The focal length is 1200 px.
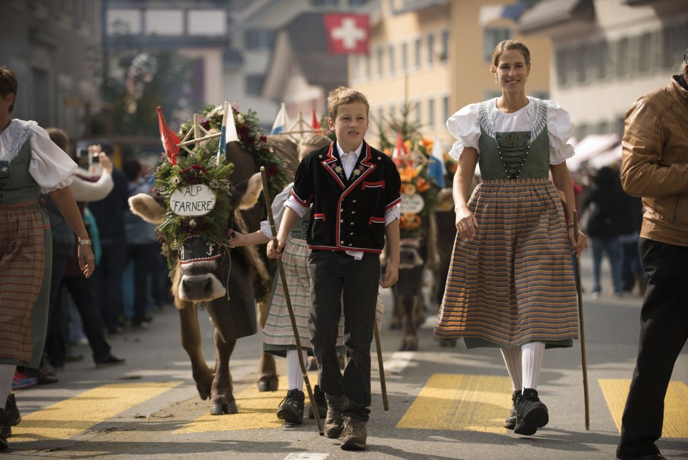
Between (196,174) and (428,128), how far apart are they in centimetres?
5490

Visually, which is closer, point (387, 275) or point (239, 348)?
point (387, 275)

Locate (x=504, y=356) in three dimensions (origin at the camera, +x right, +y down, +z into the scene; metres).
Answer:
(0.97, 0.76, 7.24)

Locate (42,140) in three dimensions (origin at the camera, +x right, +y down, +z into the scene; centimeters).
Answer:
(-183, -54, 730)

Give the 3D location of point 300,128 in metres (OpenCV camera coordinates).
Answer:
(-0.41, -0.95, 11.34)

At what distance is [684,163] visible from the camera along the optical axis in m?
6.10

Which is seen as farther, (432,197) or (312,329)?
(432,197)

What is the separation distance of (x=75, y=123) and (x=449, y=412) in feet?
89.3

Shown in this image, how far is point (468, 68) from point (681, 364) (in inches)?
1925

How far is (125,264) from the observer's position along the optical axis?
608 inches

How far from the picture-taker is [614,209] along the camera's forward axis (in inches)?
746

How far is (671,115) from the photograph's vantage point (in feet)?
19.9

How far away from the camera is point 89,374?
1102 centimetres

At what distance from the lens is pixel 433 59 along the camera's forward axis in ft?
204

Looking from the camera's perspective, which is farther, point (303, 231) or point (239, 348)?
point (239, 348)

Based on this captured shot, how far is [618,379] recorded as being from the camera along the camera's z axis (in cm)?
972

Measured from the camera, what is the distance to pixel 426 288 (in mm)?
21250

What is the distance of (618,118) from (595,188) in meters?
25.4

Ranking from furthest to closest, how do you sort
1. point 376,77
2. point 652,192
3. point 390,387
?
point 376,77 → point 390,387 → point 652,192

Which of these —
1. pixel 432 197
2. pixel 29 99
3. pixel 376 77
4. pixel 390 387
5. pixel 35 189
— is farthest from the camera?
pixel 376 77

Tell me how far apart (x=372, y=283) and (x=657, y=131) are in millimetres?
1825

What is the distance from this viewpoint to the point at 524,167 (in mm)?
7113

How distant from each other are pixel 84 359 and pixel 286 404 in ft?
18.2
